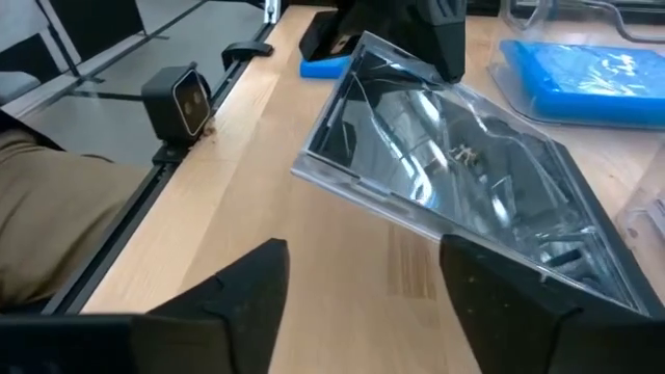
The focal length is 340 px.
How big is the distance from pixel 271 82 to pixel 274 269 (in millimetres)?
329

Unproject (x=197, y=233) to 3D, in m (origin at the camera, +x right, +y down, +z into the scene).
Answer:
(-0.087, 0.029, 0.217)

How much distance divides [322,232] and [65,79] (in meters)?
2.645

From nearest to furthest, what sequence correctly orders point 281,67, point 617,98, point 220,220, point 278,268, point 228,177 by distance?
point 278,268 → point 220,220 → point 228,177 → point 617,98 → point 281,67

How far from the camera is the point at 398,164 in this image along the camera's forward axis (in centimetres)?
15.4

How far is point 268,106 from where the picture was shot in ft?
1.117

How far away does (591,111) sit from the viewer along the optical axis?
31.7cm

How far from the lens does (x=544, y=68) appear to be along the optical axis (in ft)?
1.129

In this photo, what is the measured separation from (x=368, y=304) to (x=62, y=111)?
2.337 metres

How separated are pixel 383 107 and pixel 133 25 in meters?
3.154

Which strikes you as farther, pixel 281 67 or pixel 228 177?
pixel 281 67

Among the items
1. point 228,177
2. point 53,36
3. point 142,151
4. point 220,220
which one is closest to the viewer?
point 220,220

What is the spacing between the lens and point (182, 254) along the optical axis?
20.4 cm

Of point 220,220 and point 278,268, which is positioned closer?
point 278,268

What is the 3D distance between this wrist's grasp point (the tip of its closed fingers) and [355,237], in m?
0.109

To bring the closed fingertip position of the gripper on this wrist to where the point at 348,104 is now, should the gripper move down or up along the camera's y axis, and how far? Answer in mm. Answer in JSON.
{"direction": "up", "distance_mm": 57}

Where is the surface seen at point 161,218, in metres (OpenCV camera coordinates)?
(-0.115, 0.020, 0.225)

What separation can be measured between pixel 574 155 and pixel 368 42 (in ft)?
0.738

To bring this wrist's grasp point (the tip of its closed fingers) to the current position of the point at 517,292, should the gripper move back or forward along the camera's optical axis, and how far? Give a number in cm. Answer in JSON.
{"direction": "back", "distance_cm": 4.0}

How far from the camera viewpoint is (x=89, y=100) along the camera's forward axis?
6.466ft

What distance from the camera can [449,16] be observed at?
18.7 centimetres

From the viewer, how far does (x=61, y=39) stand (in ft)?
6.647

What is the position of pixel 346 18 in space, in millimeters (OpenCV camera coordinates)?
(8, -112, 223)

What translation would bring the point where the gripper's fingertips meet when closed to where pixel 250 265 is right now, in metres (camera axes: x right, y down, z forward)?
(-0.030, 0.000, -0.028)

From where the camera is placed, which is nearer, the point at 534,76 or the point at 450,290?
the point at 450,290

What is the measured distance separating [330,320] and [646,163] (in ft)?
0.992

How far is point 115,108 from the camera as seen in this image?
1.908m
